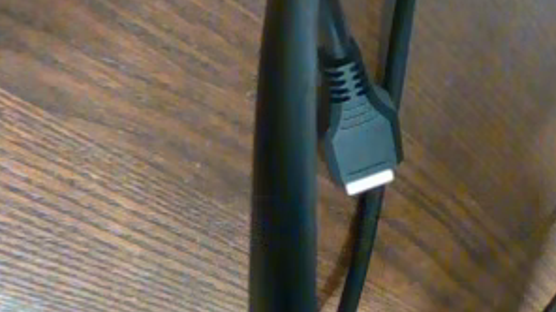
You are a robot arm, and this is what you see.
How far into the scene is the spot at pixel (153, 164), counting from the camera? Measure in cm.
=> 13.7
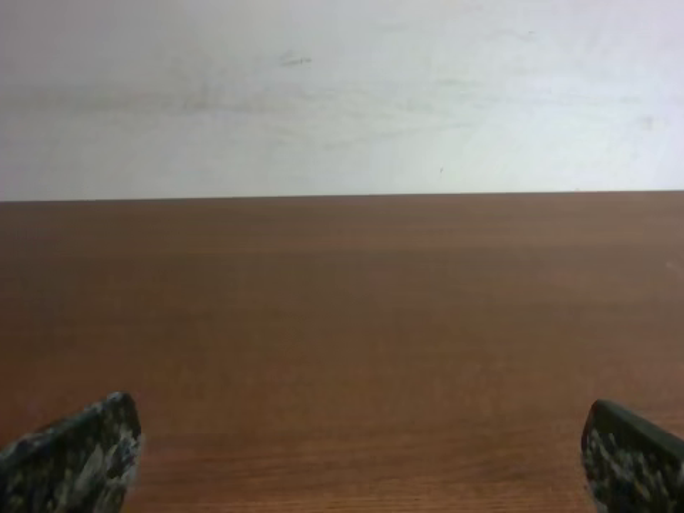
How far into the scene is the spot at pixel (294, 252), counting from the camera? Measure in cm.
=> 49.4
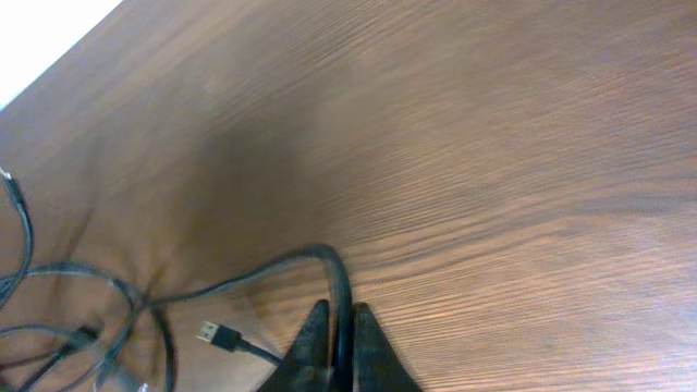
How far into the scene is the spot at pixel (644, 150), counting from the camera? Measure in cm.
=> 18.5
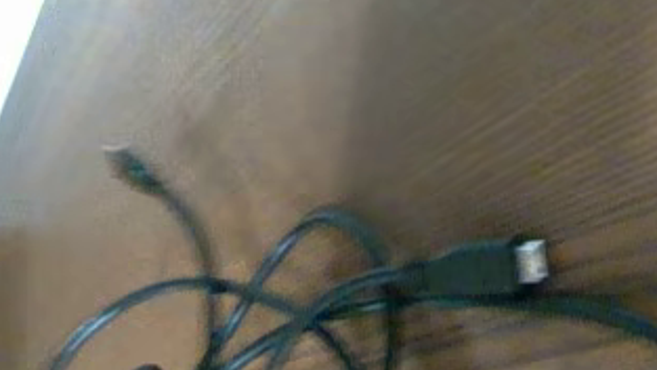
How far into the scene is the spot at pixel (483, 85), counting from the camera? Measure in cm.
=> 20.1
